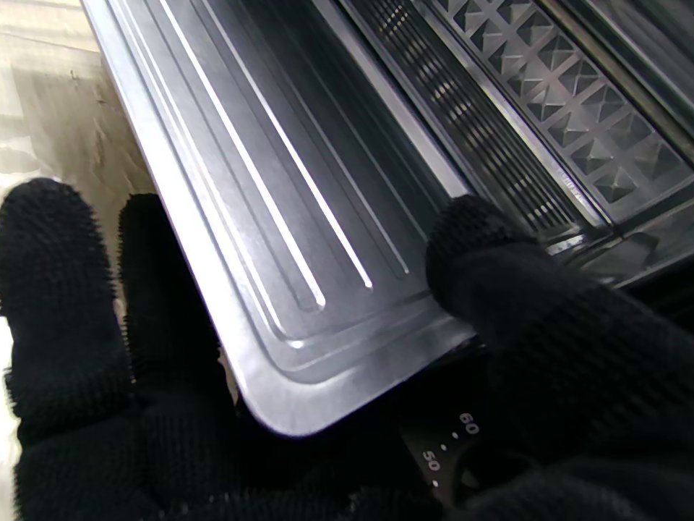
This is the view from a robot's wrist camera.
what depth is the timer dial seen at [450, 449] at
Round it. Somewhere near 12 cm.
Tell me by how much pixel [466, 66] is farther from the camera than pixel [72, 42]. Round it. Pixel [466, 66] is 8 cm farther back.
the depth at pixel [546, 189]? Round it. Its depth is about 25 cm.
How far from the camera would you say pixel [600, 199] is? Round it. 23 cm from the camera.
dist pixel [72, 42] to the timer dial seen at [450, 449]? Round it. About 26 cm.
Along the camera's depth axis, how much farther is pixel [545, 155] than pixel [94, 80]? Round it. 5 cm farther.
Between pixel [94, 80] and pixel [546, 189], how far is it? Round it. approx 26 cm
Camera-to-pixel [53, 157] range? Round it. About 16 cm.
